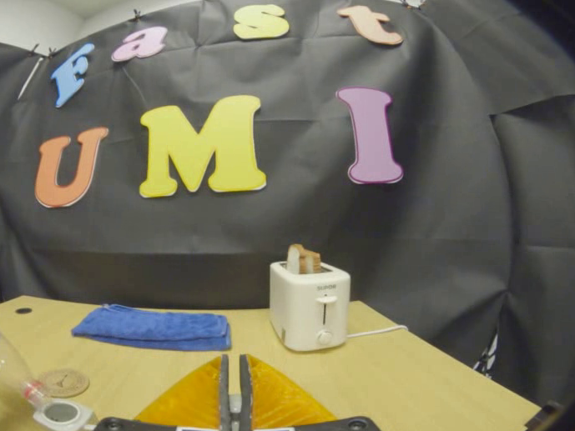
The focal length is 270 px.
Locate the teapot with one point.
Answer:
(65,415)

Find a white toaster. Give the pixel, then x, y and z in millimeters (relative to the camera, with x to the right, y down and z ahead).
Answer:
(310, 315), at (43, 188, 420)

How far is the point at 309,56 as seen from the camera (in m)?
0.681

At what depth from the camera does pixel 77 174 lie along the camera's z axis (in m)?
0.640

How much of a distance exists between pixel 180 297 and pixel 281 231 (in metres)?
0.330

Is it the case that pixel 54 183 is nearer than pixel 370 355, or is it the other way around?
pixel 370 355

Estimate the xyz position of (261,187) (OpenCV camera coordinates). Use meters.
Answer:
(-0.061, -0.079, 0.646)

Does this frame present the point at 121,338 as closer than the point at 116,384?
No

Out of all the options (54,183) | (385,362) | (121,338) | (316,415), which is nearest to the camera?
(316,415)

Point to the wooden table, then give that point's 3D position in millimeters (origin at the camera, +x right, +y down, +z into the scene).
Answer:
(417, 407), at (189, 267, 228)

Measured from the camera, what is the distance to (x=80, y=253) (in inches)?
23.64

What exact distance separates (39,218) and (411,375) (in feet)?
3.572

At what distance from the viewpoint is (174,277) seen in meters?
0.623

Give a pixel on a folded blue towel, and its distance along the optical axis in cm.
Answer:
[154, 325], 47.8 cm

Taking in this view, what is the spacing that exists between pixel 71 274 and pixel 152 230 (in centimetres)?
33.9

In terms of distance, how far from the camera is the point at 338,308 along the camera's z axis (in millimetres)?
425

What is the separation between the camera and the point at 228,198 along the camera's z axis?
64.4cm

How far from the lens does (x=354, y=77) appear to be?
0.647m

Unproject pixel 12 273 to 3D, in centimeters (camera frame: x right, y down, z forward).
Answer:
(-97.6, 21.4, 55.3)

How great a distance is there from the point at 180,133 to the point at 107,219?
34.5cm

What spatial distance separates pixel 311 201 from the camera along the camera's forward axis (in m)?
0.637
